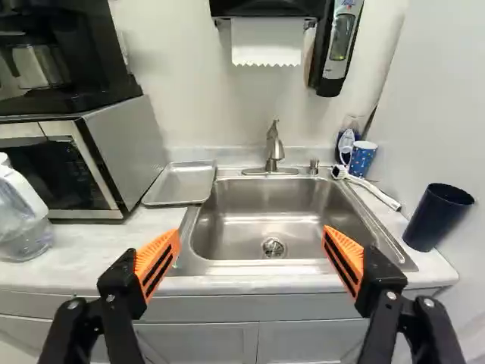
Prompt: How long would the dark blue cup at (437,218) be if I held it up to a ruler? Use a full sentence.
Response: Judging from the image, the dark blue cup at (437,218) is about 7.1 in long.

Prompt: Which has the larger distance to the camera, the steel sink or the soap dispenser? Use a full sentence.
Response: Between the steel sink and the soap dispenser, the object deeper in the scene is the steel sink.

